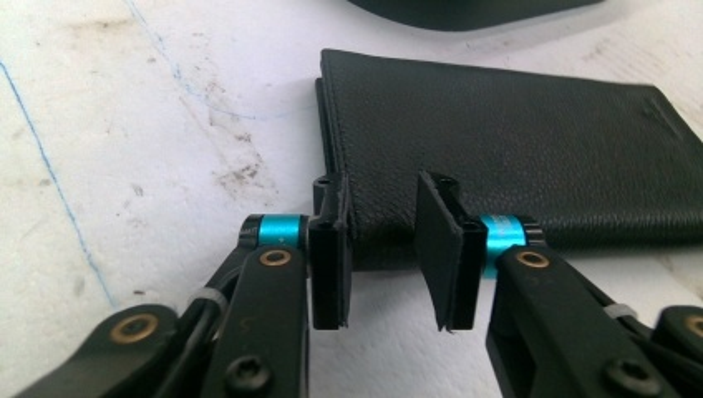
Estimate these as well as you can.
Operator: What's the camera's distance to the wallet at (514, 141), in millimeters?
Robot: 160 millimeters
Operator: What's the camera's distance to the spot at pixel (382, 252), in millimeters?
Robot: 106 millimeters
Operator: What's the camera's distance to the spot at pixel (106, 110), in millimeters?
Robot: 136 millimeters
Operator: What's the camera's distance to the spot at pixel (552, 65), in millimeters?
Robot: 222 millimeters
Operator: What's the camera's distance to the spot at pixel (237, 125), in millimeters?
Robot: 145 millimeters
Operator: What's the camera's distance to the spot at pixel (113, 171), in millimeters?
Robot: 123 millimeters
